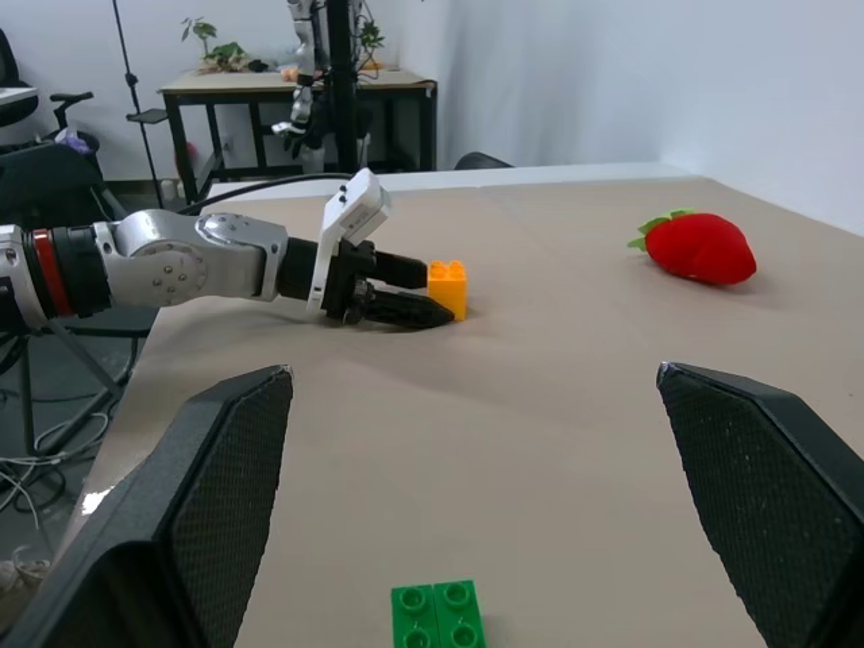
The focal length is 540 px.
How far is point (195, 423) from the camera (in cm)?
7.1
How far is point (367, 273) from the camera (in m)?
0.40
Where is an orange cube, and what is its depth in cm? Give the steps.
Position in the image: (446, 282)
Edges: (428, 290), (466, 290)
Size in the image = 466 − 428 = 38 px
Real size ≈ 2.9 cm
Distance = focal length × real size ÷ size in the image = 540 × 2.9 ÷ 38 = 41.2 cm
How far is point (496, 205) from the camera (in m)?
0.72
